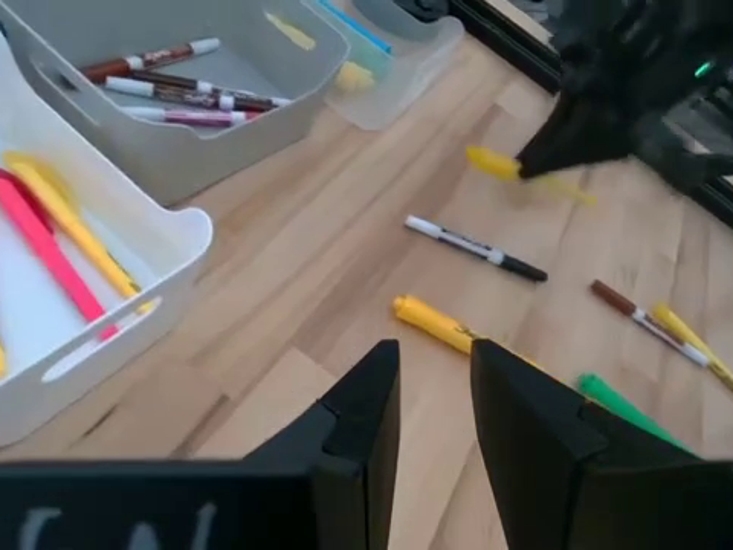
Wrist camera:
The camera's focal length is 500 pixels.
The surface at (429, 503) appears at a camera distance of 29.2 centimetres.
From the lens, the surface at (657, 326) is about 45.5 centimetres away.
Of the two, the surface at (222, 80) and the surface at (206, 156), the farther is the surface at (222, 80).
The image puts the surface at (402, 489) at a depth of 29.1 centimetres.
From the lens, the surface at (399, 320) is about 35.9 centimetres away.
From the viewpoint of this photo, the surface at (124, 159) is 29.9 centimetres away.
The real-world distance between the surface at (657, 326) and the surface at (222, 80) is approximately 45.4 centimetres.
